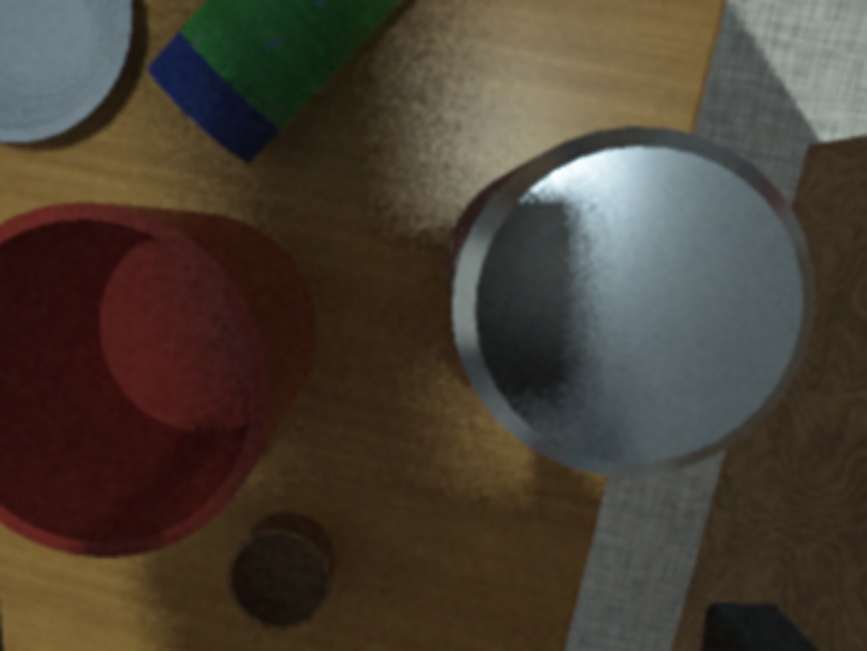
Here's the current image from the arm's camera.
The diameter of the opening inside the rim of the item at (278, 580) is 1.3 inches.
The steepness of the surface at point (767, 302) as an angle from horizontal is 0°.
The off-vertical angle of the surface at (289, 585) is 90°.
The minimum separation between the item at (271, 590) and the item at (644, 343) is 3.5 inches.
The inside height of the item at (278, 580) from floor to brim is 0.5 inches.
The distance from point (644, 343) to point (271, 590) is 7.5 inches.
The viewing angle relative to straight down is 8°.
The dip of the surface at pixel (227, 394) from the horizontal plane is 0°.
